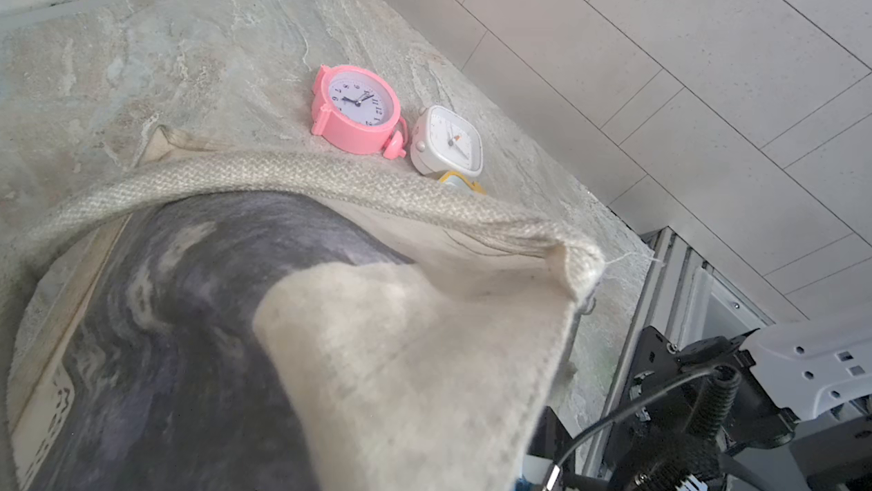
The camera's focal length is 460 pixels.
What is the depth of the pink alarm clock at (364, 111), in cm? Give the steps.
Actual size ≈ 10.8 cm
Edge pixels: (311, 104), (400, 116)
Size in the image = sqrt((400 - 311)^2 + (116 - 104)^2) = 90 px
Depth = focal length * actual size / size in the image = 460 * 10.8 / 90 = 55.2 cm
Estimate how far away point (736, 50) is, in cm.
57.7
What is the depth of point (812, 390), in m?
0.38
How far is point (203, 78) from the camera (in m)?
0.52
